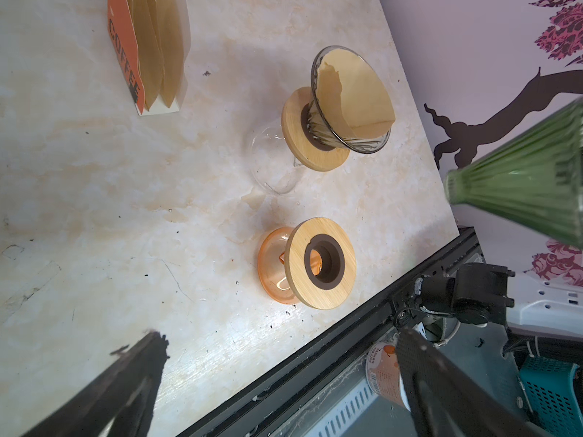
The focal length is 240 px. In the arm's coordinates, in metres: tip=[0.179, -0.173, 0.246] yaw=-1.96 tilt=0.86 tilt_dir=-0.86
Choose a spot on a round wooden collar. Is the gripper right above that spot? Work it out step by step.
Round wooden collar: at (323, 290)
Spot straight below the gripper: (185, 305)
Error right in the picture ~ 0.134 m
Error up in the picture ~ 0.016 m
Picture right, in the arm's axes = (cos(yaw), sin(yaw)) = (cos(-1.96), sin(-1.96)) = (-0.379, -0.925)
Picture up, in the arm's axes = (-sin(yaw), cos(yaw)) = (0.925, -0.379)
Move = error right * picture right + error up * picture up = 0.134 * (-0.379, -0.925) + 0.016 * (0.925, -0.379) = (-0.036, -0.130) m
New position = tip + move = (0.179, -0.173) + (-0.036, -0.130) = (0.143, -0.303) m
Distance to move = sqrt((-0.036)**2 + (-0.130)**2) = 0.135 m
Lined up (within 0.02 m)? 0.135 >= 0.02, so no
